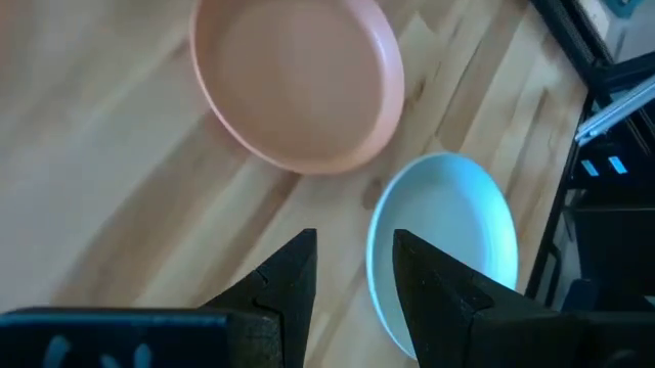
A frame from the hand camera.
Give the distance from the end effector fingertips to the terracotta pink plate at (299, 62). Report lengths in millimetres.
218mm
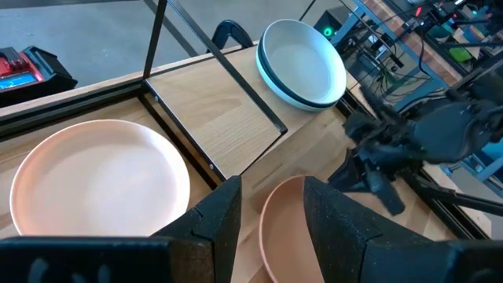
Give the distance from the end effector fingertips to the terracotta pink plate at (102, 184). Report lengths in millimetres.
293mm
